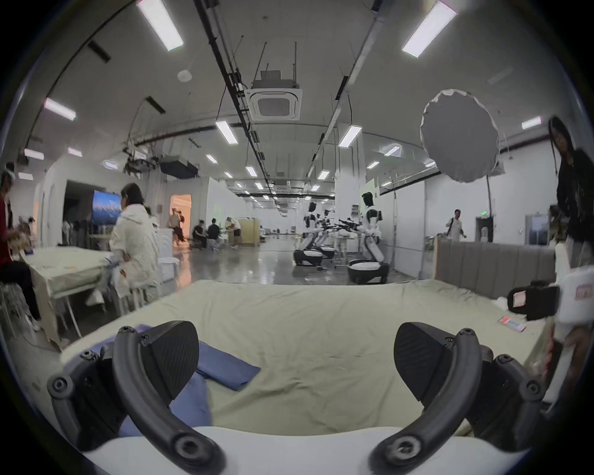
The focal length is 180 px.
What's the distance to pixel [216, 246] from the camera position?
6.38 m.
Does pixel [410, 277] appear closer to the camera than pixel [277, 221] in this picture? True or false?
True.
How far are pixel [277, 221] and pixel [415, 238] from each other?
6.52 m.
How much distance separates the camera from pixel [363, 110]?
4.87 m.
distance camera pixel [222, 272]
3.48 m.
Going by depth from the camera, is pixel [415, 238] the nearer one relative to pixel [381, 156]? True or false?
True.
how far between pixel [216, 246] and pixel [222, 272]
3.32 m.
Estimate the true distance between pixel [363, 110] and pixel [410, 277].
5.68 m.
